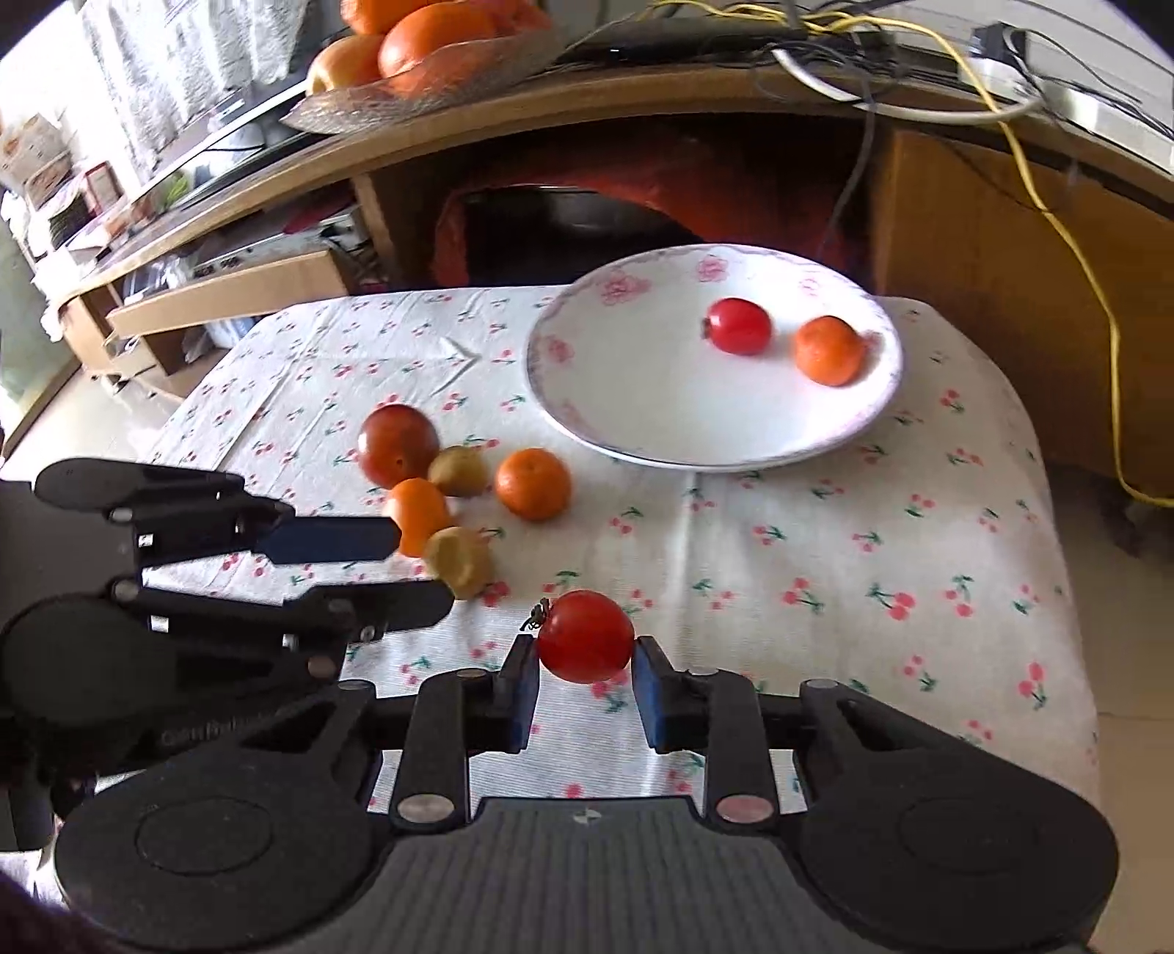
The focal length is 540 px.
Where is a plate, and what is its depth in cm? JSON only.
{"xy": [646, 419], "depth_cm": 25.2}
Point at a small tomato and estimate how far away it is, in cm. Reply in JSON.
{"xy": [585, 635], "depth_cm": 13.9}
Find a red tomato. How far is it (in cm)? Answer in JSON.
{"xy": [738, 325], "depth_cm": 25.5}
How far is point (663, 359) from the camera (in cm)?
27.8
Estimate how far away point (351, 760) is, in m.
0.067
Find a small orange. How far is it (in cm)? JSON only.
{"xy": [830, 351], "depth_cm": 22.5}
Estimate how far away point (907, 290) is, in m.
0.313
